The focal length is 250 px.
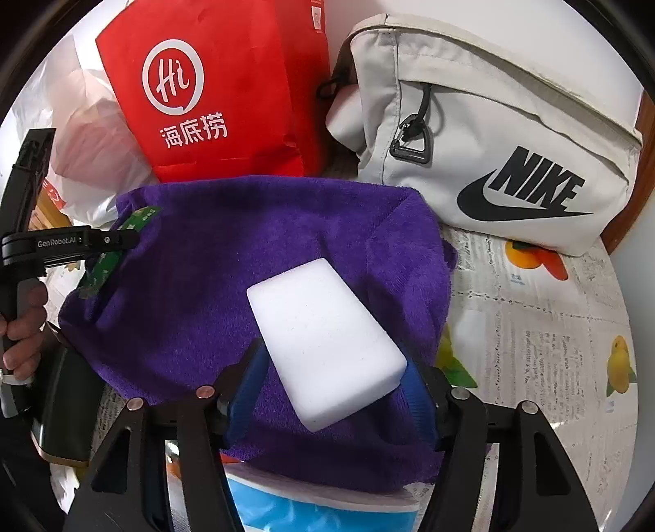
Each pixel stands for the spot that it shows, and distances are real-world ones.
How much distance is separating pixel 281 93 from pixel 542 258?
28.2cm

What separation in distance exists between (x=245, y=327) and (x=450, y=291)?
0.139 metres

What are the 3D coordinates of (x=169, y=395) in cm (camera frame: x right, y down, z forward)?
(-11.9, 8.5, 14.1)

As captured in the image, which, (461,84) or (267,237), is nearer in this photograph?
(461,84)

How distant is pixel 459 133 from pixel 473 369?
0.167 m

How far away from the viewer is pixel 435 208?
0.639 feet

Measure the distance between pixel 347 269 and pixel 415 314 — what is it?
71 mm

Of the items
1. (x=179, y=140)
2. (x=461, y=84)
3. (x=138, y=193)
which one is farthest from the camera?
(x=138, y=193)

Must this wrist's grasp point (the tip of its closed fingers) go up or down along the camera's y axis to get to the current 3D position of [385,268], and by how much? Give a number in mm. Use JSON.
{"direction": "up", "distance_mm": 43}

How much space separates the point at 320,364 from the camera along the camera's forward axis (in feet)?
0.322

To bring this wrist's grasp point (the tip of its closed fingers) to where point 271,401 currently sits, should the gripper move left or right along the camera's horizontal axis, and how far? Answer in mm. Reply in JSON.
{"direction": "left", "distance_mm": 39}

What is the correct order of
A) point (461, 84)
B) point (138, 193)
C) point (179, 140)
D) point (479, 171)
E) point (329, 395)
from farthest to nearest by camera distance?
1. point (138, 193)
2. point (179, 140)
3. point (479, 171)
4. point (461, 84)
5. point (329, 395)

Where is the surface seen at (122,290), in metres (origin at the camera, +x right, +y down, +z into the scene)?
(-0.222, 0.013, 0.196)

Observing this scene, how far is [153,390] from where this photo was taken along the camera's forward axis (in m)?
0.142

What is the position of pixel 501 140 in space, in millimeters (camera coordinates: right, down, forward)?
(121, -99, 131)

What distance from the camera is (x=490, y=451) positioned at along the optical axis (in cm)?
11.1

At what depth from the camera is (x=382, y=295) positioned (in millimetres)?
161

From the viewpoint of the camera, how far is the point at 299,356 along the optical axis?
0.102 m

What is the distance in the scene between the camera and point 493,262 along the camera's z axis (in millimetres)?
192

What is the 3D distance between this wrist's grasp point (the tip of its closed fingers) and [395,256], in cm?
7.3

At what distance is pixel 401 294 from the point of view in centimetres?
14.6

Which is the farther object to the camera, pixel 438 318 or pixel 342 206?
pixel 342 206

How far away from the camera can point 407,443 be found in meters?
0.096

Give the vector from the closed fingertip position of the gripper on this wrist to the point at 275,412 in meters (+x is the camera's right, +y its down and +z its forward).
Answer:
(-0.036, 0.045, 0.006)

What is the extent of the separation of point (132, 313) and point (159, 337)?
0.051 metres

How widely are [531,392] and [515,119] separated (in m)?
0.198

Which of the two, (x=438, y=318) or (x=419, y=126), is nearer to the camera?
(x=438, y=318)
